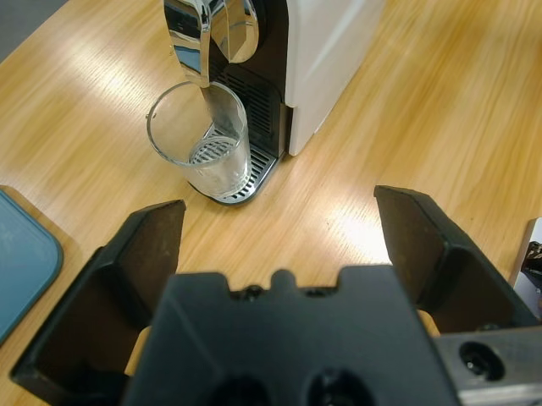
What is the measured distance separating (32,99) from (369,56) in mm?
444

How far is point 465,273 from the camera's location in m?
0.075

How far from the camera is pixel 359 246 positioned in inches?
10.87

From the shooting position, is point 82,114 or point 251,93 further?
point 82,114

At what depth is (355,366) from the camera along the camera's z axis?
0.043 meters

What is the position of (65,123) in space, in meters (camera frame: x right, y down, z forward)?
(-0.258, -0.118, 0.304)

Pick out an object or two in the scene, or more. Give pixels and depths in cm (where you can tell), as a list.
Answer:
- chrome spout (196,35): 13.2 cm
- clear glass (201,144)

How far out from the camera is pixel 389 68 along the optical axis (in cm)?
33.5

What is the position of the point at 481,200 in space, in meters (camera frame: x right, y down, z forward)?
(0.240, -0.023, 0.292)

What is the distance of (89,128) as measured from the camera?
0.991 feet

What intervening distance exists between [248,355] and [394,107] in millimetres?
358

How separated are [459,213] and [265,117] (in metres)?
0.245

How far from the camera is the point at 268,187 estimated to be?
0.290 meters

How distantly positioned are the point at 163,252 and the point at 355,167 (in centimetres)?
25.4

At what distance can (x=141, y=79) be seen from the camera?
321 millimetres

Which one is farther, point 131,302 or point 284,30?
point 284,30

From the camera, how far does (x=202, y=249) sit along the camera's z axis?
10.65 inches

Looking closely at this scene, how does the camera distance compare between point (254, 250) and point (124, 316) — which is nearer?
point (124, 316)
